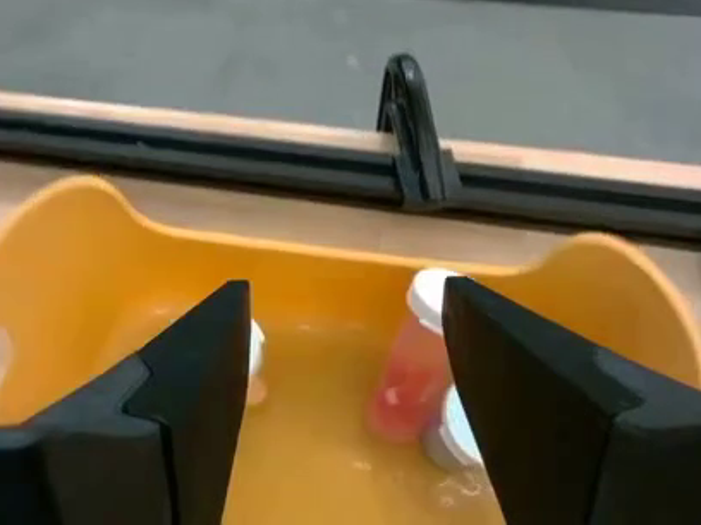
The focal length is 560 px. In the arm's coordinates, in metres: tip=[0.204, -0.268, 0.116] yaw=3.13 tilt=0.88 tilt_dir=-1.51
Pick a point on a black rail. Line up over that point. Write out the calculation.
Black rail: pixel (274, 165)
Going straight down, the gripper lands at: (361, 419)
Offset right in the picture ~ -0.034 m
Offset up in the picture ~ 0.108 m
Picture right, in the arm's axes = (cos(yaw), sin(yaw)) = (cos(3.13), sin(3.13)) = (-1.000, 0.012)
Picture up, in the arm's axes = (-sin(yaw), cos(yaw)) = (-0.012, -1.000)
Move = offset right * picture right + offset up * picture up = -0.034 * (-1.000, 0.012) + 0.108 * (-0.012, -1.000) = (0.033, -0.108) m
New position = tip + move = (0.204, -0.268) + (0.033, -0.108) = (0.237, -0.376) m
Length of the move = sqrt(0.033**2 + (-0.108)**2) = 0.113 m
Lined up before moving (within 0.02 m)? 0.113 >= 0.02, so no
